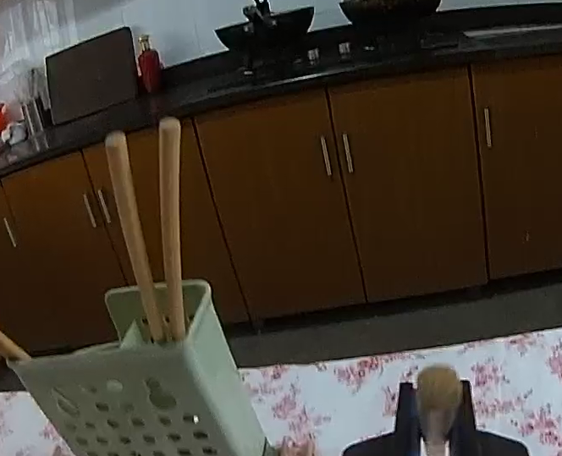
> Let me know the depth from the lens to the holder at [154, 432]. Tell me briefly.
The camera is 11.4 inches from the holder at [154, 432].
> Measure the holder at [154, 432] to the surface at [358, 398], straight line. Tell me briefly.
roughly 6.7 inches
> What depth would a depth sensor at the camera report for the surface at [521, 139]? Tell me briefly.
Roughly 51.7 inches from the viewpoint.
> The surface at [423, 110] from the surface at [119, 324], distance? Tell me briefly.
Approximately 46.3 inches.
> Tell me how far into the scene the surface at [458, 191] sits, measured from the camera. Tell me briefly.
55.5 inches, roughly.
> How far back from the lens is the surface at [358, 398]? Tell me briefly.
15.3 inches, roughly.
